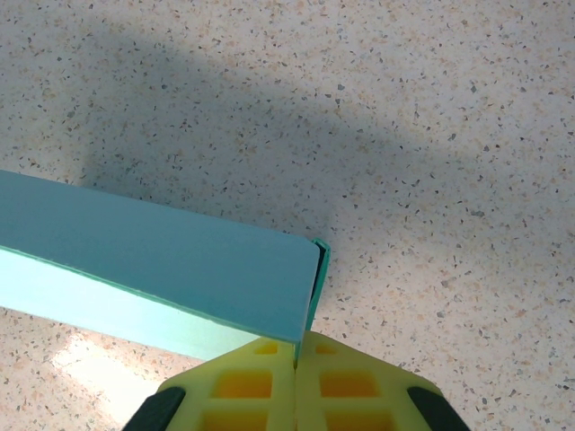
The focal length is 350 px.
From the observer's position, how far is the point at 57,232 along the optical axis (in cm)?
10.3

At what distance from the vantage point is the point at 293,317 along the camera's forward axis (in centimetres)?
8.6

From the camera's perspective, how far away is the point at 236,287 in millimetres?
95

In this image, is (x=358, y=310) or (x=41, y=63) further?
(x=41, y=63)

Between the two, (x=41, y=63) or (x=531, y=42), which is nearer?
(x=531, y=42)

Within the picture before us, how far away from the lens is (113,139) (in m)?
0.22

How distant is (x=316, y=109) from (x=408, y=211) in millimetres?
81

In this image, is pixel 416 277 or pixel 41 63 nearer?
pixel 416 277

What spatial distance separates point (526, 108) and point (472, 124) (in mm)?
33

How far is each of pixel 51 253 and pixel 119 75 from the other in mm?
169

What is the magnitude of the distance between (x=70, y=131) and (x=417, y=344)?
247 mm

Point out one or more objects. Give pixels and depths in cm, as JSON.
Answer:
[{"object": "paper box", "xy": [153, 256], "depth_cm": 10.0}]

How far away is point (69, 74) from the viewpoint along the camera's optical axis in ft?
0.74

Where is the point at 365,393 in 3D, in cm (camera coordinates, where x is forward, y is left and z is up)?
(7.1, -1.6, -3.6)

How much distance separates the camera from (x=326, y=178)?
0.681ft

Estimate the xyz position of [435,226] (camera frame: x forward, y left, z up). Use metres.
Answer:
(0.201, -0.084, -0.004)

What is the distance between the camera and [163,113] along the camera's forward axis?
21.8cm

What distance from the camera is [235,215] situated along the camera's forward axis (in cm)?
20.9
